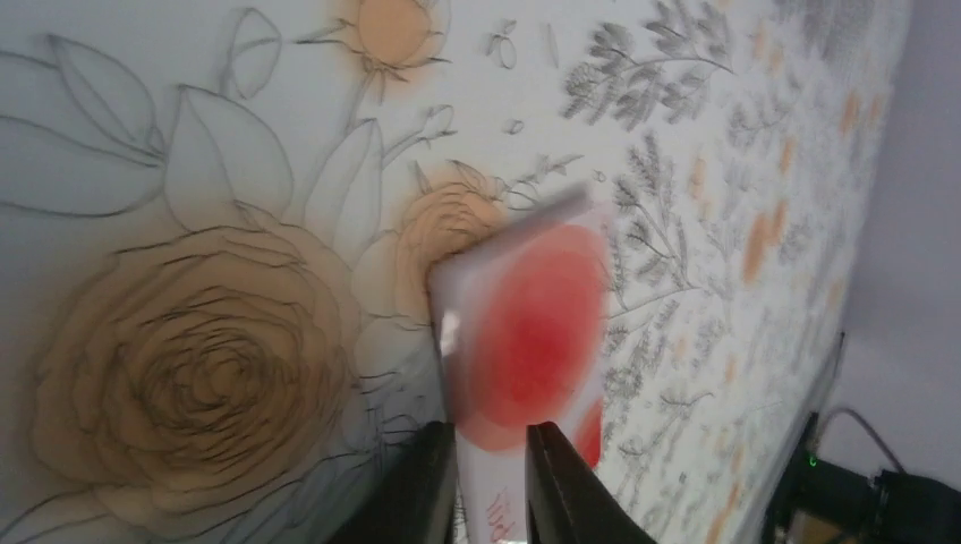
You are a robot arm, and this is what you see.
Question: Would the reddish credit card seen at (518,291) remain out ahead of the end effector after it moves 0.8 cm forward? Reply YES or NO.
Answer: YES

